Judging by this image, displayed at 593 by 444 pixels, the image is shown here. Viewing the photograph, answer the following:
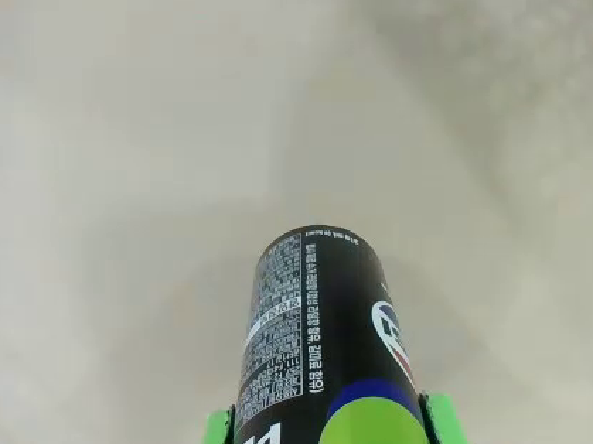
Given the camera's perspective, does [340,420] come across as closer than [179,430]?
Yes

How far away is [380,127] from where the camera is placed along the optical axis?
0.799 ft

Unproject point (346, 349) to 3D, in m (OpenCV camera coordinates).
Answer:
(0.013, 0.033, 0.130)

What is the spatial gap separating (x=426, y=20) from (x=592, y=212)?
136mm

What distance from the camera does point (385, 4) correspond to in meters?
0.226

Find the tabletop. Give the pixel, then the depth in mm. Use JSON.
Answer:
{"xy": [70, 133], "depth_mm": 250}

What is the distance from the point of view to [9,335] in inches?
11.37

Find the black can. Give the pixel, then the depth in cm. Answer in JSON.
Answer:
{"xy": [323, 389], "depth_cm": 11.7}

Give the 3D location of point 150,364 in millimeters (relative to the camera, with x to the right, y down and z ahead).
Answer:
(-88, 83, 289)

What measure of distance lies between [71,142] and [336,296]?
0.176 m

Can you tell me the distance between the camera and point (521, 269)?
260 millimetres

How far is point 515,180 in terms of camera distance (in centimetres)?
24.6

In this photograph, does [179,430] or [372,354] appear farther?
[179,430]

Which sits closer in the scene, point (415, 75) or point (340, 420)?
point (340, 420)

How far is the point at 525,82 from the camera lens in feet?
0.761

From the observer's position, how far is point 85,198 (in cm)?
26.1

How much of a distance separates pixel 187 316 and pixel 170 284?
0.020 meters

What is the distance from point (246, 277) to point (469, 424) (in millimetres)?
168

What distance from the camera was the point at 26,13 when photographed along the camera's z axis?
0.762ft
